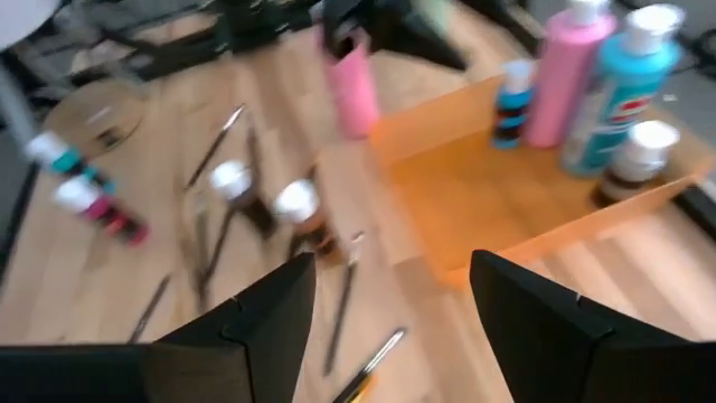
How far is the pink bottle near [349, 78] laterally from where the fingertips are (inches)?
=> Just about 1.1 in to the left.
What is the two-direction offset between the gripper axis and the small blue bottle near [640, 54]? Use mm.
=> It's 192 mm to the right and 65 mm up.
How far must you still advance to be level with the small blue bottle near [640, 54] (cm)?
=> 19.1 cm ahead.
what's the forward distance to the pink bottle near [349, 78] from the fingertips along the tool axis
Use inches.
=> About 12.4 in.
